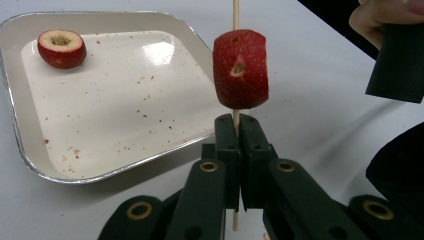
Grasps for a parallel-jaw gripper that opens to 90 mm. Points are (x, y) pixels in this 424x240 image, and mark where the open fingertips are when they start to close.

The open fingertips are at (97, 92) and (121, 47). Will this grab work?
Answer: No

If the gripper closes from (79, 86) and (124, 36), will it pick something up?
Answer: No

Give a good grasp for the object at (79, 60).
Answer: [[21, 59], [102, 55]]

